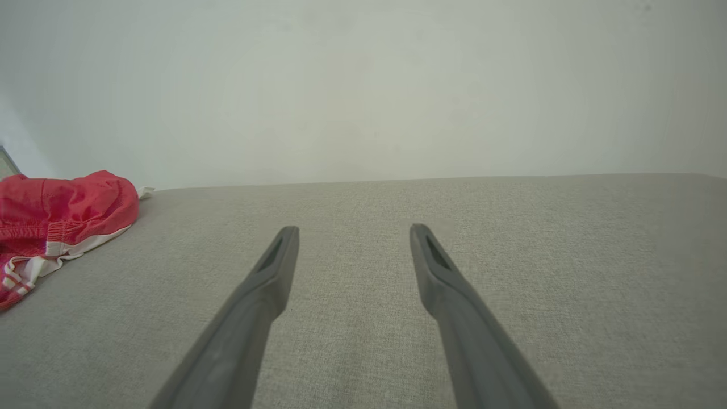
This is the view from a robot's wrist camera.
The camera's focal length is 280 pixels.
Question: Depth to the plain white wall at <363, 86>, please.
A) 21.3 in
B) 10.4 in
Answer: A

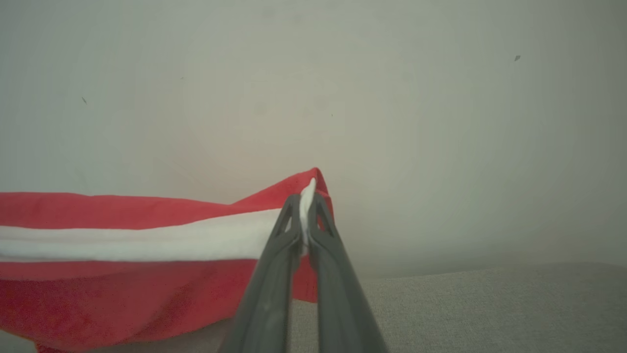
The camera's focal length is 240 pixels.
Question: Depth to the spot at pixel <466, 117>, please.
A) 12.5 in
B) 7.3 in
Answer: A

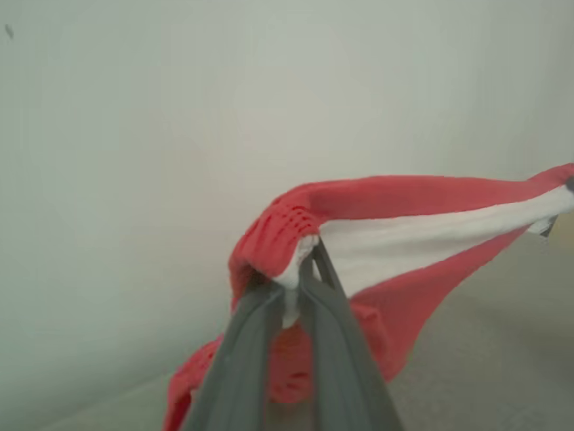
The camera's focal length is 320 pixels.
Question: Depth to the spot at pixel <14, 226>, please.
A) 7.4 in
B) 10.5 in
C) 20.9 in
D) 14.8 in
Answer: B

